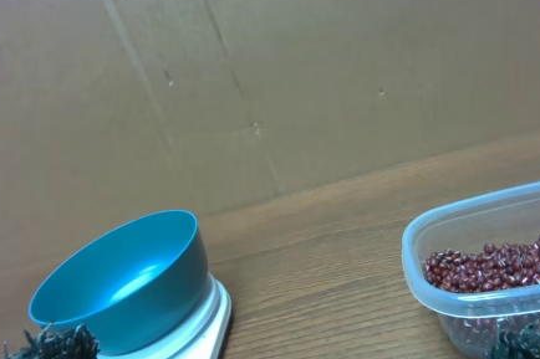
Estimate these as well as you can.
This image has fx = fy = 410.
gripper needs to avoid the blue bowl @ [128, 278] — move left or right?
Right.
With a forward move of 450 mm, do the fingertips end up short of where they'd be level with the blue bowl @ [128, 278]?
No.
